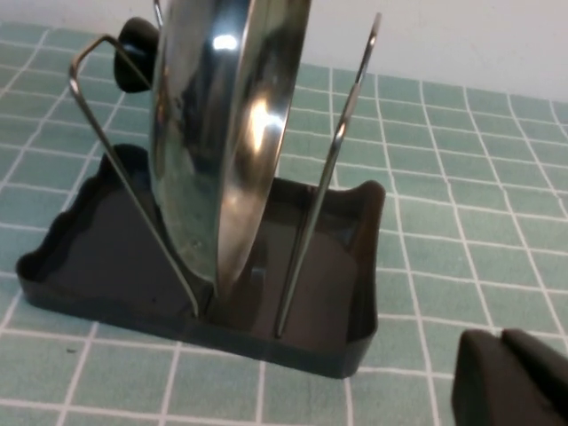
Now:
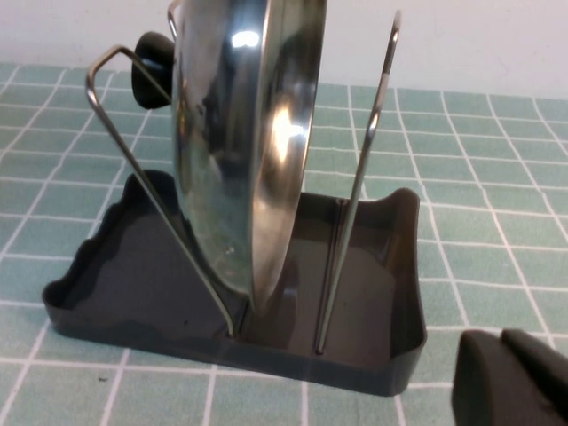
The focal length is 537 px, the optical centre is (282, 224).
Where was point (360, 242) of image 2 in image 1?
[327, 229]
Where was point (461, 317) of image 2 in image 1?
[413, 307]
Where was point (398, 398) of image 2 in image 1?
[347, 380]
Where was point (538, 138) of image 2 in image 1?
[507, 135]
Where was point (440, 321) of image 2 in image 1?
[394, 310]
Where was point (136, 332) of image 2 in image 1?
[105, 307]
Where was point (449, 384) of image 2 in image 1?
[396, 370]
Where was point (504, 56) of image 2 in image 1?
[484, 50]
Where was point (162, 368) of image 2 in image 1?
[129, 342]
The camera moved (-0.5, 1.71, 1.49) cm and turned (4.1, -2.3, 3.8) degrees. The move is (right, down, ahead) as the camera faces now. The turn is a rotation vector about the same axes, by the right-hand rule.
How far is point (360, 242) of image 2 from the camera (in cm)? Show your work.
In image 1: (327, 229)
Lens distortion: small
With the camera's turn undone = (327, 229) rotated by (-4.1, 2.3, -3.8) degrees = (350, 264)
Disparity in y = 264 − 242 = 22 px
Pixels from centre = 264 − 224 = 40 px
Depth = (focal length × move down − pixels from centre × move ahead) ÷ disparity = (537 × 1.71 − 40 × 1.49) ÷ 22 = (918.27 − 59.6) ÷ 22 = 858.67 ÷ 22 = 39.0 cm
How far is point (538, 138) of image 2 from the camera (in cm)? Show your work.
In image 1: (507, 135)
Lens distortion: small
With the camera's turn undone = (507, 135) rotated by (-4.1, 2.3, -3.8) degrees = (525, 157)
Disparity in y = 157 − 138 = 19 px
Pixels from centre = 157 − 224 = -67 px
Depth = (focal length × move down − pixels from centre × move ahead) ÷ disparity = (537 × 1.71 − (-67) × 1.49) ÷ 19 = (918.27 − (-99.83)) ÷ 19 = 1018.1 ÷ 19 = 53.6 cm
